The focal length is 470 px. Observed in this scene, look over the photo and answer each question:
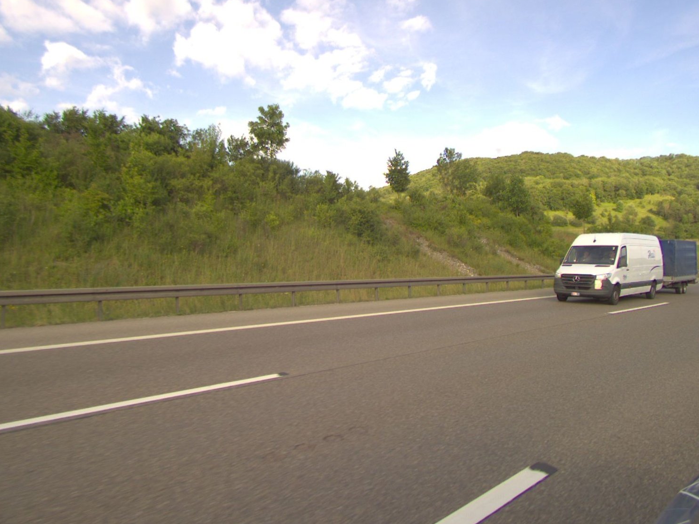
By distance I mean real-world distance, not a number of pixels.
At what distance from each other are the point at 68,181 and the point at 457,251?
24474mm

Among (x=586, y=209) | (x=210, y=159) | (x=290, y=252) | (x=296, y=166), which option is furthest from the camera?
(x=586, y=209)

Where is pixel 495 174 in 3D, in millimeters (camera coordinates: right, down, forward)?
(23695, -13801, 78270)

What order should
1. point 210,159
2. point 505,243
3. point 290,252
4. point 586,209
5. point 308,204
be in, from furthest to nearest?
point 586,209
point 505,243
point 308,204
point 210,159
point 290,252

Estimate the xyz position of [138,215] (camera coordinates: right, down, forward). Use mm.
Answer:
(-9776, -2078, 21118)

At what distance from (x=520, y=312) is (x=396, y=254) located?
15.1 m

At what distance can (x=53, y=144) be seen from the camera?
23563mm

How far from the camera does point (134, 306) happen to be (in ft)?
46.1

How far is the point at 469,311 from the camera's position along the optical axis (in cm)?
1344

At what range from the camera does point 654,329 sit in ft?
34.7

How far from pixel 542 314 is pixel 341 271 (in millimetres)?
11634

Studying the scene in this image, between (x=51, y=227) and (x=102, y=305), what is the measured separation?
803 cm

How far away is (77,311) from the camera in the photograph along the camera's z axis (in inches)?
504

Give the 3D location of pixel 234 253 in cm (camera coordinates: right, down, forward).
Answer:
(-513, -35, 2052)

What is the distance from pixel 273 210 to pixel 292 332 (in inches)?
688

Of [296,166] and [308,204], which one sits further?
[296,166]

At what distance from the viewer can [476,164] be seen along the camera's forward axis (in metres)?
75.9

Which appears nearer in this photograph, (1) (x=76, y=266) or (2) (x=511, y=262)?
(1) (x=76, y=266)

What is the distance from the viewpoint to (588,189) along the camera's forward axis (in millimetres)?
63634

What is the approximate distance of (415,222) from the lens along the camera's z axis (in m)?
37.0

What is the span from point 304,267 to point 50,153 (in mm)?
12896

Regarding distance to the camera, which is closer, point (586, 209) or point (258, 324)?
point (258, 324)

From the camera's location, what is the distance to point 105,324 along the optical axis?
990 cm
